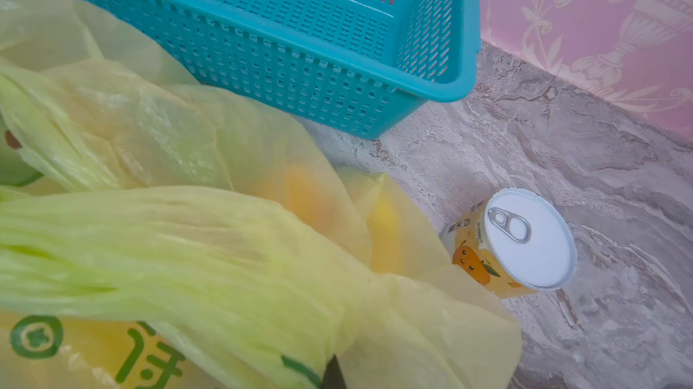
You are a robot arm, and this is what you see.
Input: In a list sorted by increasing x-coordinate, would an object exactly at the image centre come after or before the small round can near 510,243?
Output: before
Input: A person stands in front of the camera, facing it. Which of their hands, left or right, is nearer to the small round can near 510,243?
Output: left
